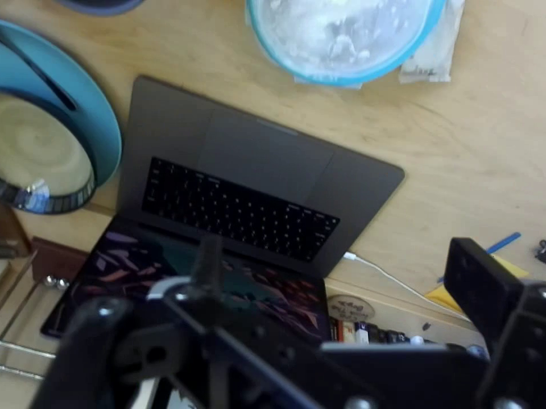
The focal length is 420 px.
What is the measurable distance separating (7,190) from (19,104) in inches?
5.32

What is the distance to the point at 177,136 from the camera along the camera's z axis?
1.748 ft

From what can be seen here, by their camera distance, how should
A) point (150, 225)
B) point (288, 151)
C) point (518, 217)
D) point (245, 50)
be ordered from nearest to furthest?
point (245, 50) < point (288, 151) < point (518, 217) < point (150, 225)

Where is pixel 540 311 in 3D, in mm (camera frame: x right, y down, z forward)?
(68, 27, 110)

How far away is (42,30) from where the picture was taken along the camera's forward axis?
46.2cm

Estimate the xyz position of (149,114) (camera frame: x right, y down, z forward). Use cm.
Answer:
(-15.5, -11.3, 51.4)

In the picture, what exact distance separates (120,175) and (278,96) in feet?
0.843

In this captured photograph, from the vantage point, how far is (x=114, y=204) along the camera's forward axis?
2.087ft

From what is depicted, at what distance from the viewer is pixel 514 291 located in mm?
127

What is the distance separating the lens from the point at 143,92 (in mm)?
494

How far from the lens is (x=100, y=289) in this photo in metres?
0.508

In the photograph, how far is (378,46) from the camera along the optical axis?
1.237 ft

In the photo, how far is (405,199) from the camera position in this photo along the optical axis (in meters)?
0.583

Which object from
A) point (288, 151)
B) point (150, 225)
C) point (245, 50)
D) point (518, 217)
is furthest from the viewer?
point (150, 225)

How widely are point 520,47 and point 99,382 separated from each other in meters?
0.494

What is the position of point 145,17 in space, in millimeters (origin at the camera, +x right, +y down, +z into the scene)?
(-137, -202, 445)

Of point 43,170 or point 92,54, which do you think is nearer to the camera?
point 92,54

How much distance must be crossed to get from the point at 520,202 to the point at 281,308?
0.353 metres

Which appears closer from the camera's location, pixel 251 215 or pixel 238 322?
pixel 238 322

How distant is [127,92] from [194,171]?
13.3cm

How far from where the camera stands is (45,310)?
2.408 ft

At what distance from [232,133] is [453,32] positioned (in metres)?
0.262

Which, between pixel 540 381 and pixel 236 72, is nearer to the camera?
pixel 540 381
